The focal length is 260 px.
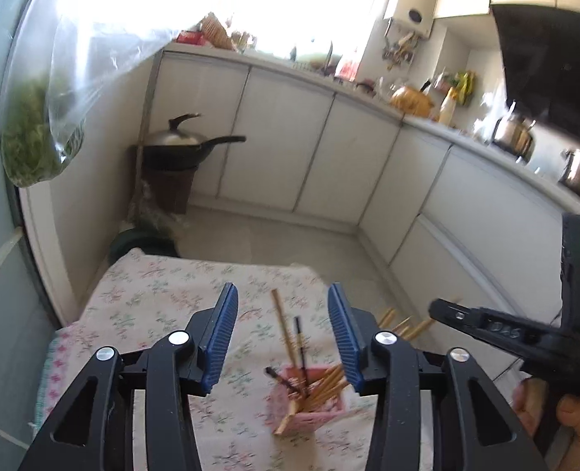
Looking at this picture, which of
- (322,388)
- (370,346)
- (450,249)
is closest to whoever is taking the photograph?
(370,346)

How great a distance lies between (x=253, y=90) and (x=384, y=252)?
98.4 cm

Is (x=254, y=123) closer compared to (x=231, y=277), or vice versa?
(x=231, y=277)

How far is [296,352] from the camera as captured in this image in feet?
1.388

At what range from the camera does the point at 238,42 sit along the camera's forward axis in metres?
1.258

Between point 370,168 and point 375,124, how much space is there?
0.789 feet

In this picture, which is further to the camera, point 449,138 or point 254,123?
point 254,123

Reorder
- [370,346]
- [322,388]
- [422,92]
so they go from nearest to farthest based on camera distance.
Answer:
[370,346]
[322,388]
[422,92]

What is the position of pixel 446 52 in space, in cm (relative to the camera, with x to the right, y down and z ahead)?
(106.4, -121.0, 113.1)

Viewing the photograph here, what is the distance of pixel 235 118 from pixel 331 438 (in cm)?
114.8

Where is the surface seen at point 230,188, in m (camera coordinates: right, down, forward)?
(-0.295, -0.230, 1.222)

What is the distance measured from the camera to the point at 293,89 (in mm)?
999

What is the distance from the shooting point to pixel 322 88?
3.327ft

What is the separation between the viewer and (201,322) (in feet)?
0.312

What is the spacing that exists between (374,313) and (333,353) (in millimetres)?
614

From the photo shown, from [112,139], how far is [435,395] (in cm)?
92.8

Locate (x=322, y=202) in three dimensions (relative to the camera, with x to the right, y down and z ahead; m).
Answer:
(0.177, -0.180, 1.358)

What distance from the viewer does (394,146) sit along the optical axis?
3.987 ft

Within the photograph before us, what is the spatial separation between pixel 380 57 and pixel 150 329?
1958mm

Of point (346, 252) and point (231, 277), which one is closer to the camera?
point (231, 277)

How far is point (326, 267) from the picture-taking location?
3.870ft

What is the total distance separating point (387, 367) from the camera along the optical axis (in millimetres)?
74

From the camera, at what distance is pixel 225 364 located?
0.369 m
